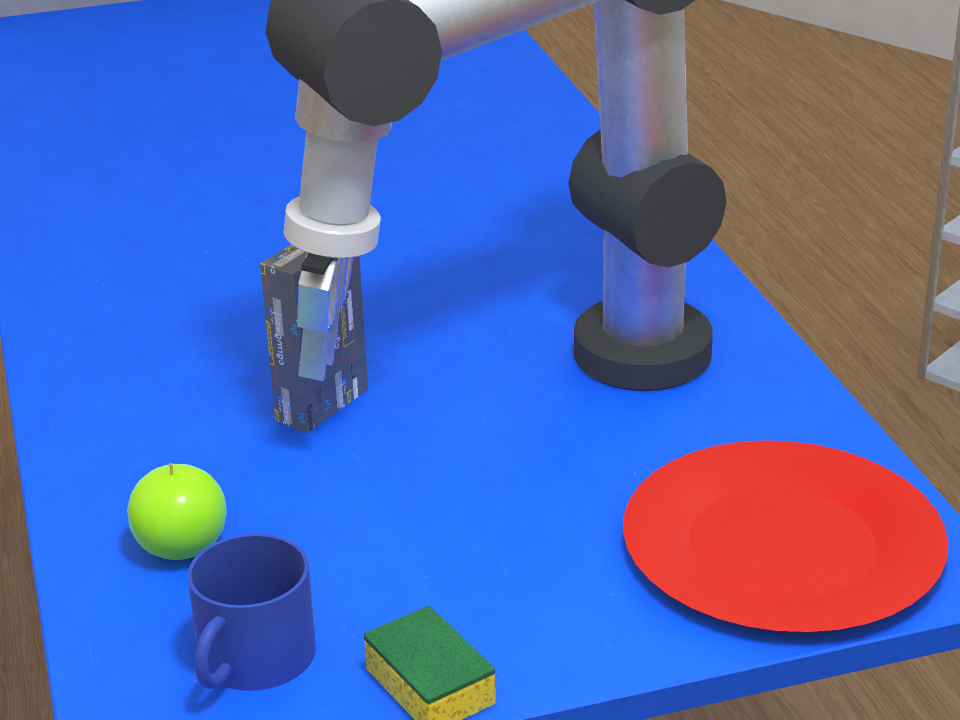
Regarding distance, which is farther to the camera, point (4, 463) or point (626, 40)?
point (4, 463)

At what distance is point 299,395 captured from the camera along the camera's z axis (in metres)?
1.677

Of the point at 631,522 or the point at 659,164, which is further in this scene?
the point at 659,164

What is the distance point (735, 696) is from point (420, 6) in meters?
0.590

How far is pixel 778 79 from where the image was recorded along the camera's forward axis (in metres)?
4.385

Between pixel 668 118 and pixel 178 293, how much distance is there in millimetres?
589

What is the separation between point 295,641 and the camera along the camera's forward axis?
1388mm

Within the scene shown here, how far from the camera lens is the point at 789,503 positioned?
5.170 feet

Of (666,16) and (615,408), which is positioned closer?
(666,16)

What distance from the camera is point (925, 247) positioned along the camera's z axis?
3632 millimetres

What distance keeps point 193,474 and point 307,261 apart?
0.199 meters

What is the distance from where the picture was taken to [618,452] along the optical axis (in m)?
1.656

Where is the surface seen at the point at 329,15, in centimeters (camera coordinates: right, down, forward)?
(-11.5, -26.4, 140.7)

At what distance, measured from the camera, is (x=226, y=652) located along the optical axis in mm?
1376

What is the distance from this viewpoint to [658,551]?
1508mm

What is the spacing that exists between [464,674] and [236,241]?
816mm

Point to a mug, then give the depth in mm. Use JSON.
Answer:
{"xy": [253, 631], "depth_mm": 1363}

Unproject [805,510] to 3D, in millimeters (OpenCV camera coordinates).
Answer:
(277, 128, 1566)
